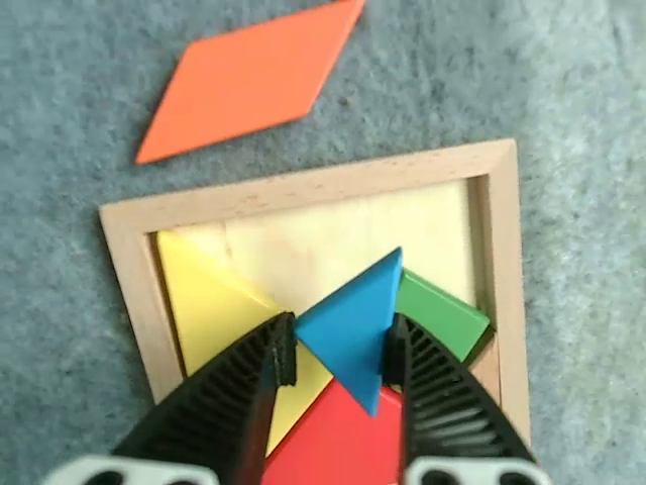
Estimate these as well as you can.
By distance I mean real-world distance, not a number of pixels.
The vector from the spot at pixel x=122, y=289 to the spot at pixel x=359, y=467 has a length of 9.5 cm.
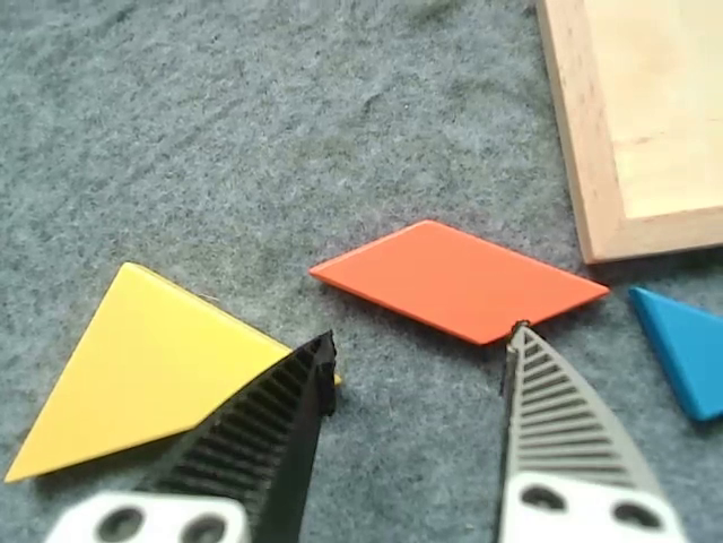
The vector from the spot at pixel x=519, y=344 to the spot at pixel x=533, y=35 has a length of 8.8 cm.
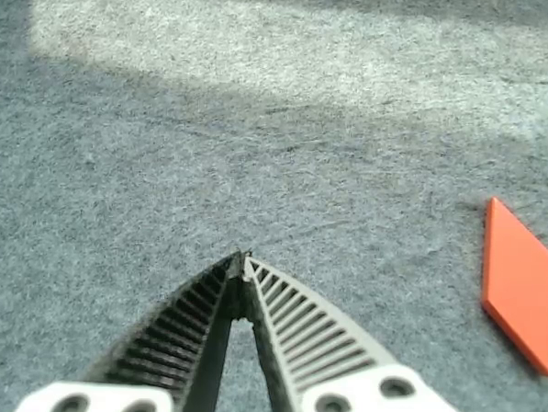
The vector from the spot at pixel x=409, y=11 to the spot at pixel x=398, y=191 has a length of 12.0 cm.
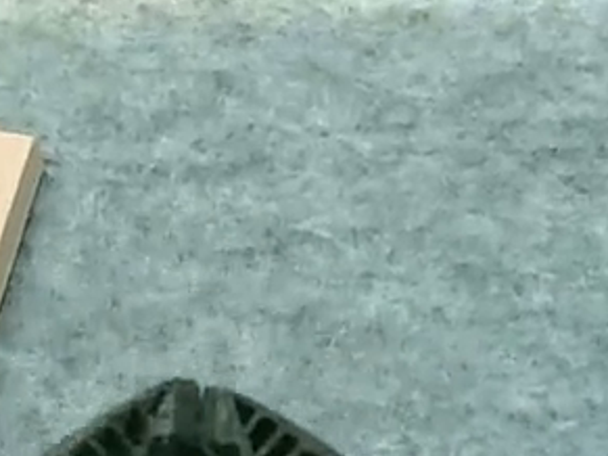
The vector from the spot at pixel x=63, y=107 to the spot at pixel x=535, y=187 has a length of 10.0 cm.
